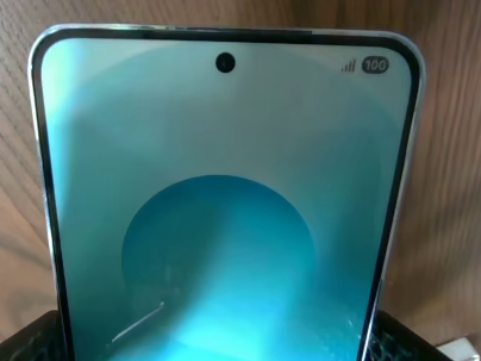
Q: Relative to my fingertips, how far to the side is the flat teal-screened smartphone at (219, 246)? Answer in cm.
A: 0.3 centimeters to the right
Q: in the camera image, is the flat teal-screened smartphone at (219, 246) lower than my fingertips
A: no
